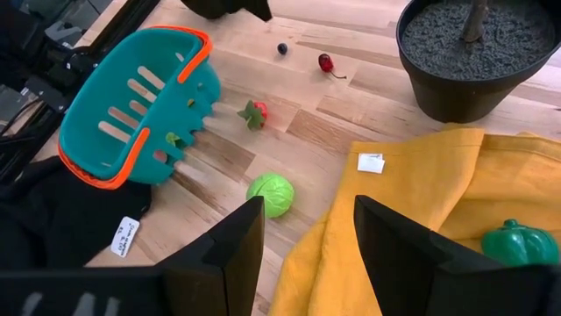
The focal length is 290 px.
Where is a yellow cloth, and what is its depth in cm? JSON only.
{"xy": [466, 179], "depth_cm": 24.3}
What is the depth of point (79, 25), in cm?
262.7
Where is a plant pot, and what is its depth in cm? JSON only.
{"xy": [454, 100], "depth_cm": 25.2}
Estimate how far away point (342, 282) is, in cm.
25.7
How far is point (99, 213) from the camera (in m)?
0.415
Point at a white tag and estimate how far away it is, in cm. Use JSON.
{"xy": [129, 225], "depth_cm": 39.8}
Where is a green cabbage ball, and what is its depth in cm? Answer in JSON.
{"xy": [272, 185], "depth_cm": 30.5}
